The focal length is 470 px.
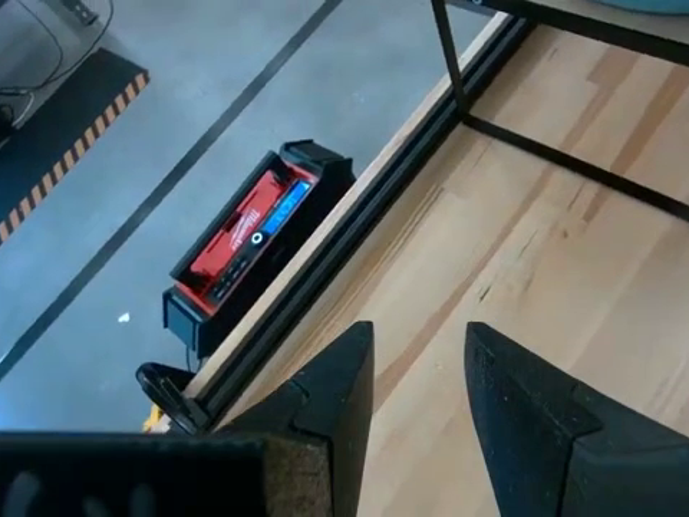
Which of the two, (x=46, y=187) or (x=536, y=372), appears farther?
(x=46, y=187)

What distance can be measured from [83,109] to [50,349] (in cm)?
115.8

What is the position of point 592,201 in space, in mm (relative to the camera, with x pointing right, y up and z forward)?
(185, 42, 332)

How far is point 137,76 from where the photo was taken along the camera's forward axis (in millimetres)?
2205

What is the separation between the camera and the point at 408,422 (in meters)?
0.316

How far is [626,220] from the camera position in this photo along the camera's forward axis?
1.040ft

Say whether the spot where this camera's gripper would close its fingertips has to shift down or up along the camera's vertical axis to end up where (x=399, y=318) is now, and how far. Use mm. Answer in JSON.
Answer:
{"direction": "down", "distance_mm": 25}

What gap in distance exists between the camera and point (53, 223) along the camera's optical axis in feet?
6.483

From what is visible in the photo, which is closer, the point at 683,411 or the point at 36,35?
the point at 683,411

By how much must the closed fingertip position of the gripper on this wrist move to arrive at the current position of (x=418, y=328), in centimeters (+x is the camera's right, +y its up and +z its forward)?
(3.6, -3.2, 23.3)

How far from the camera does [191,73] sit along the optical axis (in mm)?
2076

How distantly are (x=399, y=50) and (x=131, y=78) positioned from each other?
1294mm

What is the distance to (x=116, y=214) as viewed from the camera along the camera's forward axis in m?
1.861

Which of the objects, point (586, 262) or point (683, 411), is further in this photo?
point (586, 262)

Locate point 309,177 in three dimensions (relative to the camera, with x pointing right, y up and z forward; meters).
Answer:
(-0.075, 0.179, 1.039)

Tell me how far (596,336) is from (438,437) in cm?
12.5

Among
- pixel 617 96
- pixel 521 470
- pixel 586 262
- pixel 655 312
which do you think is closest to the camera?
pixel 521 470

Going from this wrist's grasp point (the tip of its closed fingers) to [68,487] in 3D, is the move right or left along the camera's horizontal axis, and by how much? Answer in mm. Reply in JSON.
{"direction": "left", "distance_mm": 40}

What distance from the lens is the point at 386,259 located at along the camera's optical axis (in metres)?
0.373

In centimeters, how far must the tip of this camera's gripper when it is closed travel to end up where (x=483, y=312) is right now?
23.6

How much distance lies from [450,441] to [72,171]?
2214 millimetres

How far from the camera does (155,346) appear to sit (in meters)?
1.532

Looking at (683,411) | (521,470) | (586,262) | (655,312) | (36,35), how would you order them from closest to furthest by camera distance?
(521,470)
(683,411)
(655,312)
(586,262)
(36,35)

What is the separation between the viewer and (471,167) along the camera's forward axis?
1.249ft

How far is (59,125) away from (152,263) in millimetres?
1067

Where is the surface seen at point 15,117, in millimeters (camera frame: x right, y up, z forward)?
(-1615, 697, 2418)

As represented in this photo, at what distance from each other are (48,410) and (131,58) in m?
1.614
